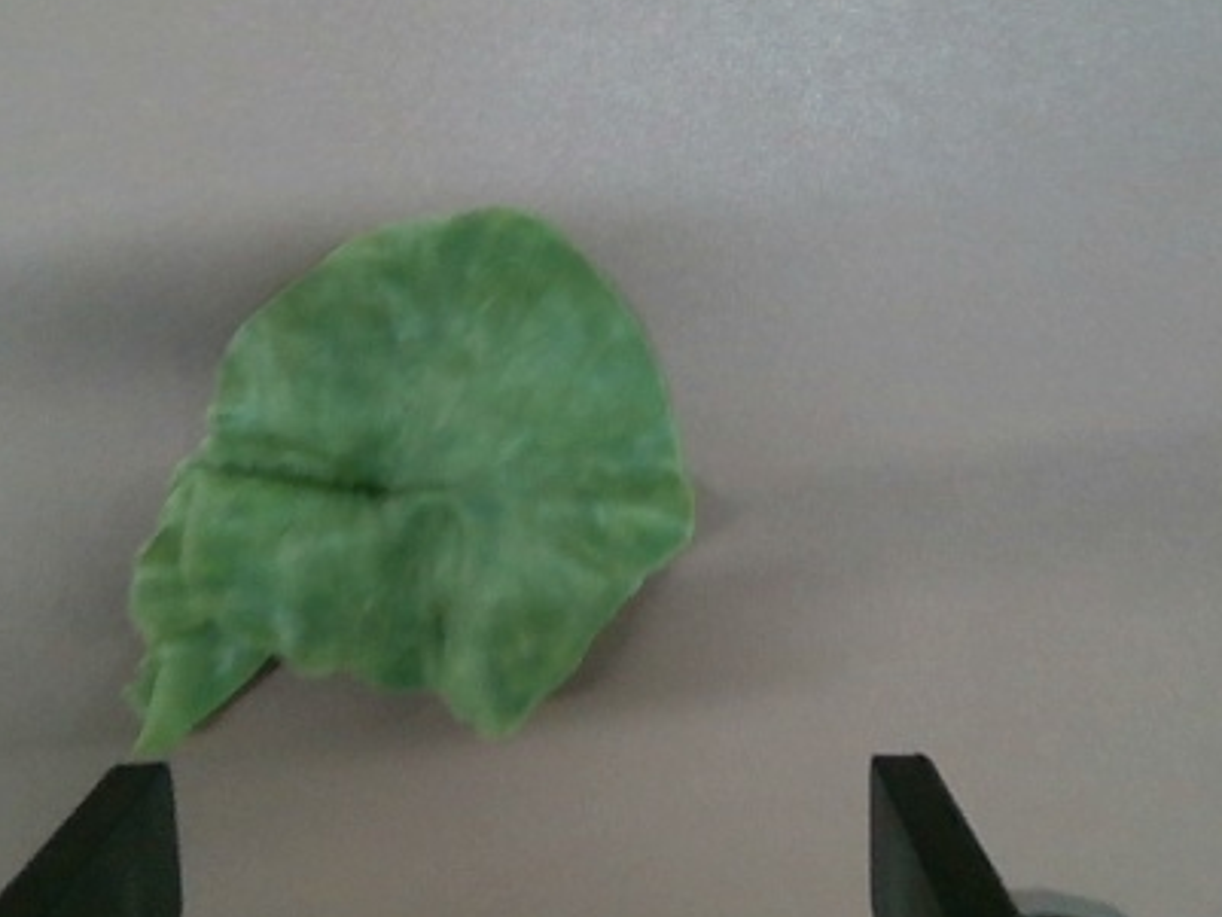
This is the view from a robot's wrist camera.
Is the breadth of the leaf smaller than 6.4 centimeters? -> Nope.
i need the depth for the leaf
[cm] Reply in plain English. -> From the lens, the leaf is about 26.0 centimeters away.
